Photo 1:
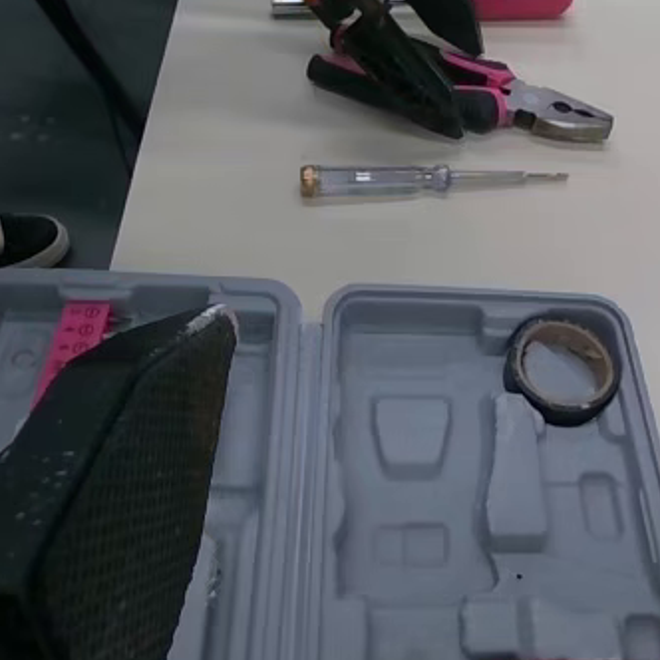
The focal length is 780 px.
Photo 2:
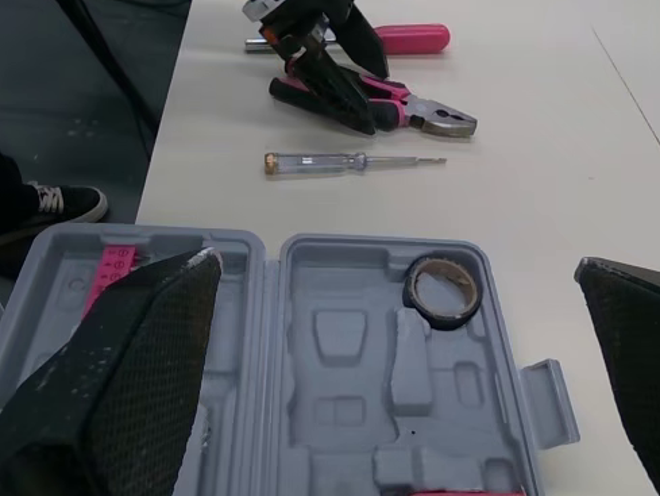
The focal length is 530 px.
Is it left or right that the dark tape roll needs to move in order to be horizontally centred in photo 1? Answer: left
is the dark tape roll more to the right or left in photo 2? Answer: right
